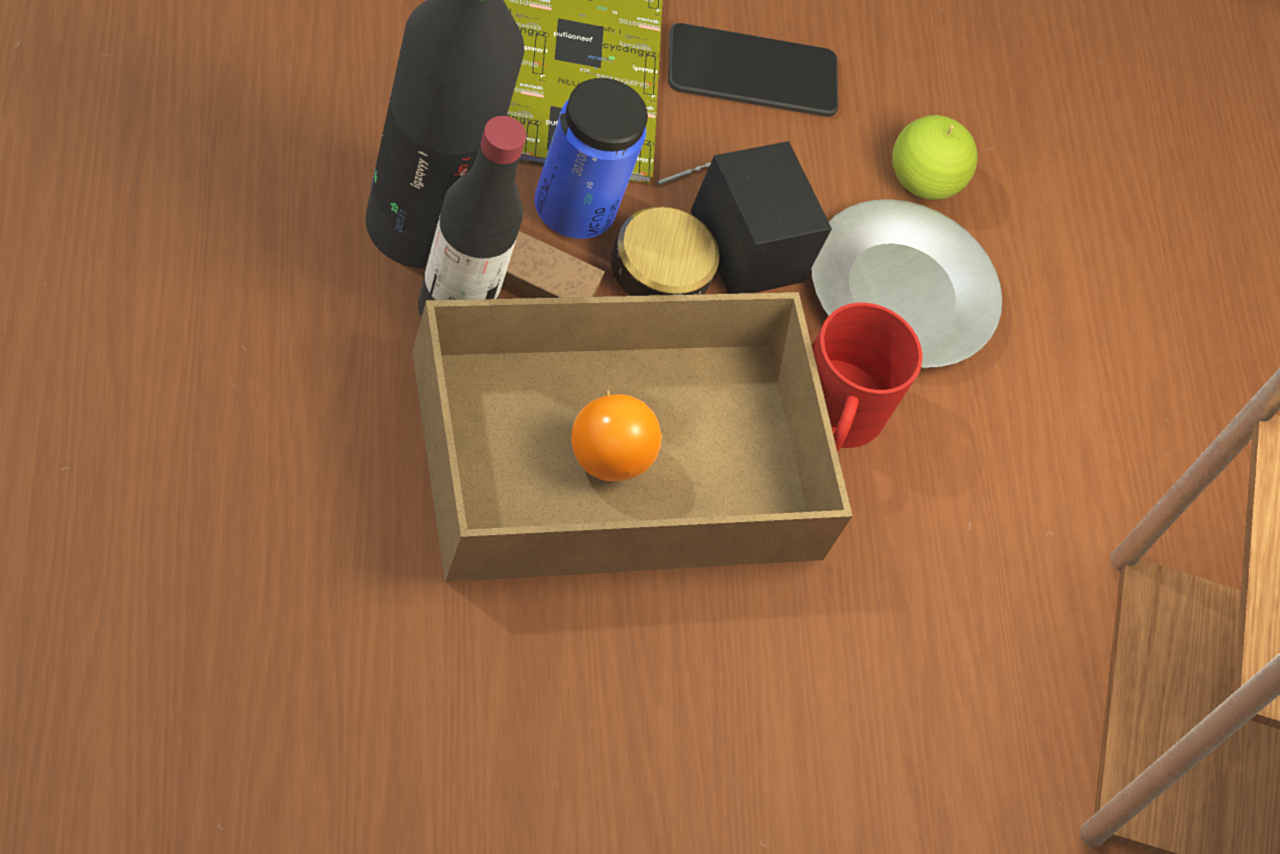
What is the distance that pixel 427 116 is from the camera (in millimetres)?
1622

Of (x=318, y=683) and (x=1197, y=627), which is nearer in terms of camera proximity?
(x=318, y=683)

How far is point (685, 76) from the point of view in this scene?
1936mm

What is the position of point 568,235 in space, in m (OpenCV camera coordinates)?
(-0.059, -0.157, 1.823)

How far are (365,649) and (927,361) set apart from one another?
536mm

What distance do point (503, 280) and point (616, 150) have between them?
0.469 ft

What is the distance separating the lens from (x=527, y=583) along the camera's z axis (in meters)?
1.665

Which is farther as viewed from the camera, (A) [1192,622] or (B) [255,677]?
(A) [1192,622]

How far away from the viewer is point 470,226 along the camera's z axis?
163.4 centimetres

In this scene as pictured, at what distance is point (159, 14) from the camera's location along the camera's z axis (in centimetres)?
185.0

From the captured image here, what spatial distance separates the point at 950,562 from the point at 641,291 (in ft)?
1.080

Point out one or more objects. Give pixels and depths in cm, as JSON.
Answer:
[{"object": "box", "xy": [761, 218], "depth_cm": 178.4}, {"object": "plate", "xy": [912, 275], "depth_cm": 188.9}]

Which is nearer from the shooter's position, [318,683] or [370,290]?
[318,683]

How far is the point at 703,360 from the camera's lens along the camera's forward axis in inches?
70.78

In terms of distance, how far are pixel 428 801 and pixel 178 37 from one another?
0.691m

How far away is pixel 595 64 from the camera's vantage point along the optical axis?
191.7cm

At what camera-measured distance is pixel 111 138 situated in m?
1.778

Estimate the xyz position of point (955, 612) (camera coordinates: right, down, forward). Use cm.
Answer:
(24.7, 14.5, 173.7)
